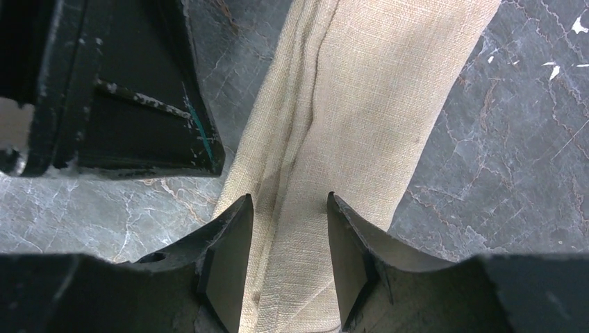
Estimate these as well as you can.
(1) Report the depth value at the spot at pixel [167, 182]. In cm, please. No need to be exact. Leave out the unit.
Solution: 17
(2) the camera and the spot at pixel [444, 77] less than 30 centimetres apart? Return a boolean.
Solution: true
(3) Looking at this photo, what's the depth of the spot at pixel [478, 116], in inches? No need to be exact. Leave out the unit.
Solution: 7
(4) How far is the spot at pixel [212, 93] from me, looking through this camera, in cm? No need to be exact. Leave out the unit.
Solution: 15
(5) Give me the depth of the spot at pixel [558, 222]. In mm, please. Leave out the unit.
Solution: 207
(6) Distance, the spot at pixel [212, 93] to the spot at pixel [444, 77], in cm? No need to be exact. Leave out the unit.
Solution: 12
